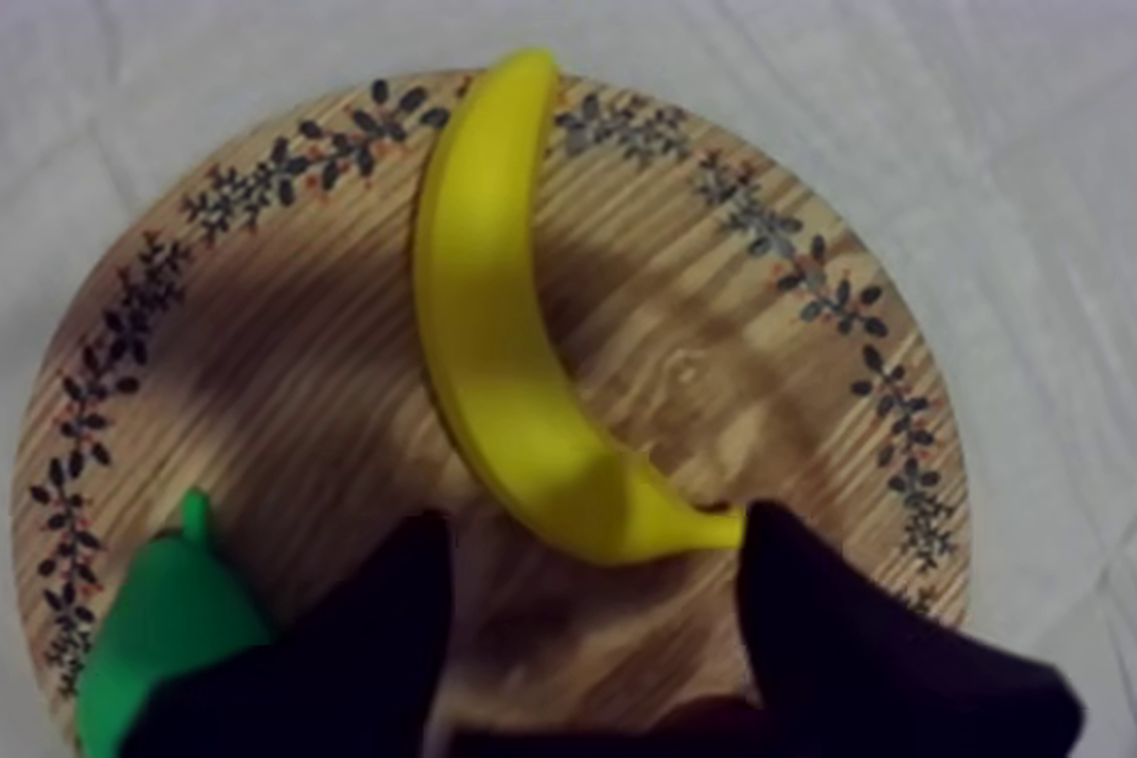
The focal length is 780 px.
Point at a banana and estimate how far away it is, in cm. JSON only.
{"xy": [587, 492], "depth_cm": 21.2}
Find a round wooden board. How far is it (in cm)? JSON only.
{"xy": [228, 382], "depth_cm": 21.8}
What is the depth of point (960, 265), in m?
0.26
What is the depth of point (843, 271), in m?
0.24
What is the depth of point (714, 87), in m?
0.24
